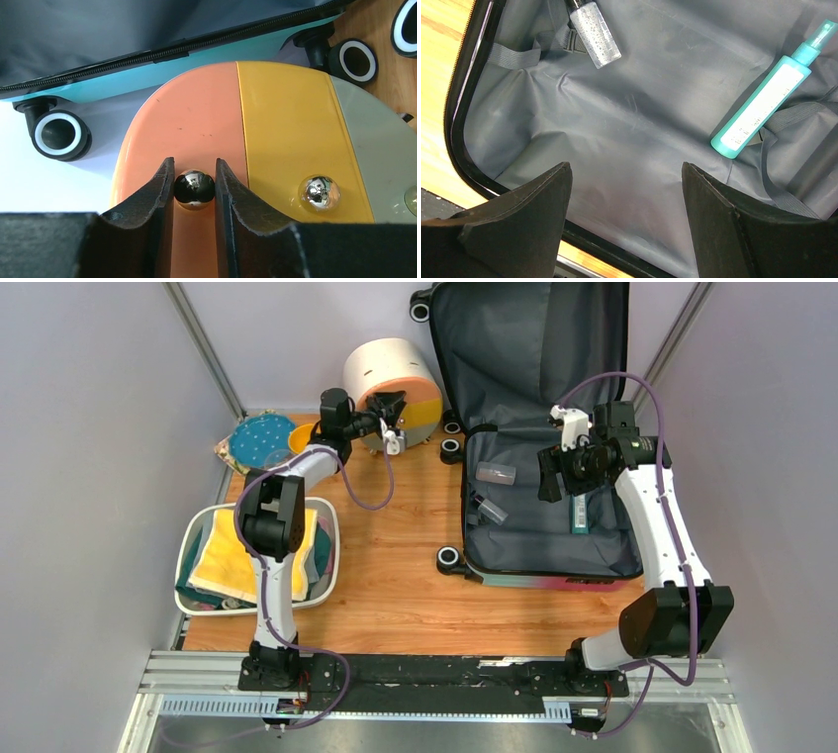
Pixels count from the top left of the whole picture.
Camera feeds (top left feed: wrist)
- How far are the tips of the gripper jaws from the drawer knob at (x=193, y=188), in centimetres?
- 2.7cm
